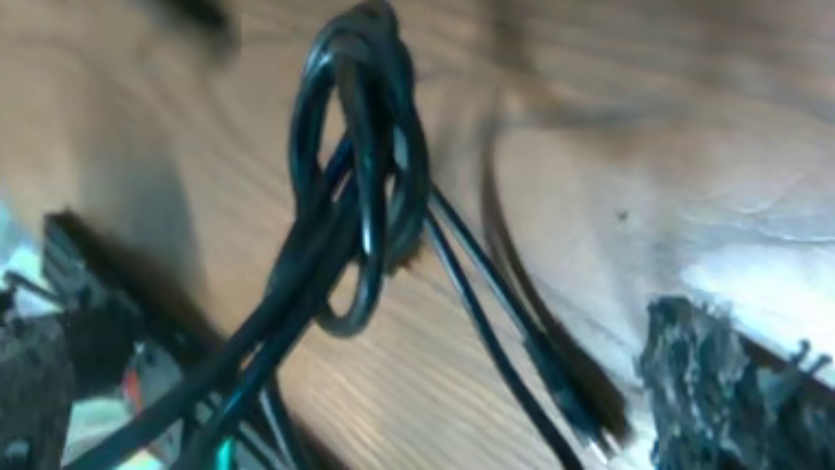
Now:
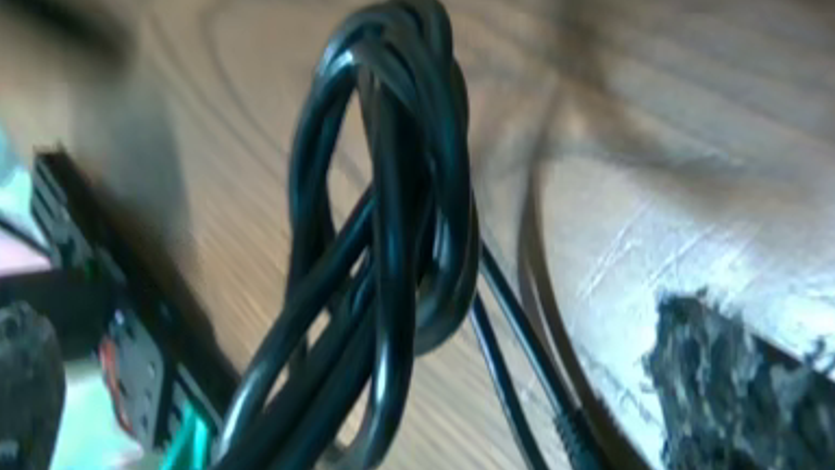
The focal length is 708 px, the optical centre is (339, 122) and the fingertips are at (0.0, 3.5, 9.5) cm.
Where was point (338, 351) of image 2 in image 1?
[328, 242]
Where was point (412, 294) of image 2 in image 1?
[383, 190]
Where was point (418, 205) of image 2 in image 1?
[383, 130]
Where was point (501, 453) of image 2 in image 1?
[489, 392]
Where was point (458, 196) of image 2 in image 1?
[410, 121]
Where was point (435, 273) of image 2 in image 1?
[399, 173]
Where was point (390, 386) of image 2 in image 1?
[378, 261]
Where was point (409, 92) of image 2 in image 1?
[370, 56]
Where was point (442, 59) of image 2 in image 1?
[391, 33]
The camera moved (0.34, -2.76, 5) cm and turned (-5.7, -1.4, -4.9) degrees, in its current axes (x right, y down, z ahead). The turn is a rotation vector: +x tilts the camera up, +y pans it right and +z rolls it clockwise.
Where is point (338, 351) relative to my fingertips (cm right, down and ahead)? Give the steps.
Same point in image 1: (328, 242)
Lens distortion: small
Corrected for the turn = (328, 242) rotated by (5.7, 1.4, 4.9) degrees = (338, 170)
Shift in y = 170 − 351 = -181 px
Pixels from centre = 170 − 122 = 48 px
Depth = (focal length × move down − pixels from centre × move ahead) / shift = (708 × (-2.76) − 48 × 5) / (-181) = (-1954.08 − 240) / (-181) = -2194.08 / (-181) = 12.1 cm
Right of the camera = (x − centre x) × depth / focal length = (338 − 339) × 12.1 / 708 = 0.0 cm
Down from the camera = (y − centre y) × depth / focal length = (351 − 122) × 12.1 / 708 = 3.9 cm
Offset = (right, down, depth) − fingertips = (0.0, 3.9, 12.1) − (0.0, 3.5, 9.5) = (0.0, 0.4, 2.6) cm
Between the fingers? no
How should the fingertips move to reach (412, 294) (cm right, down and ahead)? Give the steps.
Same point in image 1: (383, 190)
Lens distortion: small
Corrected for the turn = (383, 190) rotated by (5.7, 1.4, 4.9) degrees = (397, 124)
Shift in y = 124 − 294 = -170 px
Pixels from centre = 124 − 122 = 2 px
Depth = (focal length × move down − pixels from centre × move ahead) / shift = (708 × (-2.76) − 2 × 5) / (-170) = (-1954.08 − 10) / (-170) = -1964.08 / (-170) = 11.6 cm
Right of the camera = (x − centre x) × depth / focal length = (412 − 339) × 11.6 / 708 = 1.2 cm
Down from the camera = (y − centre y) × depth / focal length = (294 − 122) × 11.6 / 708 = 2.8 cm
Offset = (right, down, depth) − fingertips = (1.2, 2.8, 11.6) − (0.0, 3.5, 9.5) = (1.2, -0.7, 2.1) cm
Between the fingers? no
